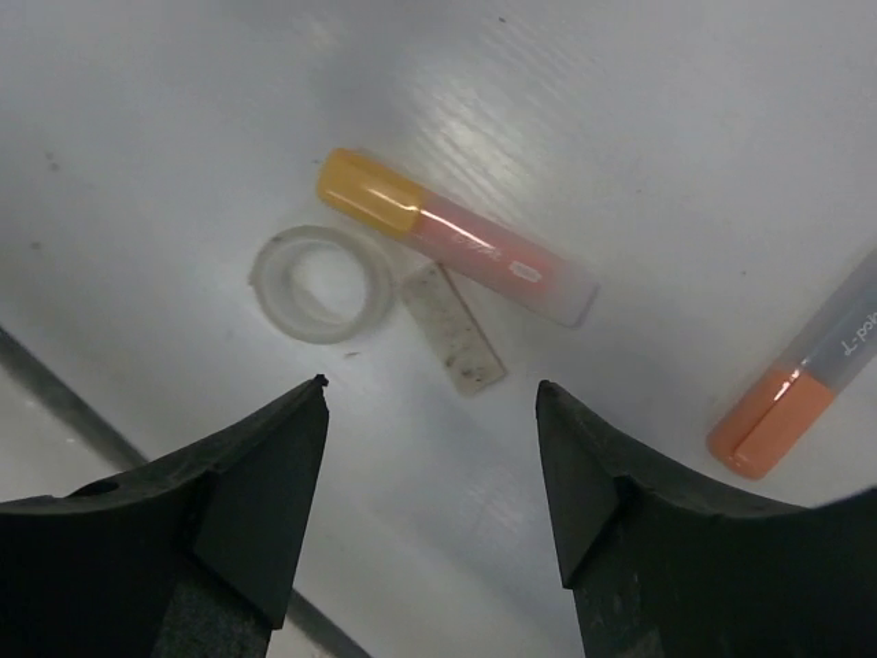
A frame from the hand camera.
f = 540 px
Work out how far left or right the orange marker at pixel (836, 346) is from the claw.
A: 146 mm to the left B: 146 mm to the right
B: 146 mm to the right
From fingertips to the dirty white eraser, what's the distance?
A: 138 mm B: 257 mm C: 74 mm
C: 74 mm
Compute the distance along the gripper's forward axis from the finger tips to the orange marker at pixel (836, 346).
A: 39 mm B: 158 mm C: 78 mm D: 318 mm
A: 39 mm
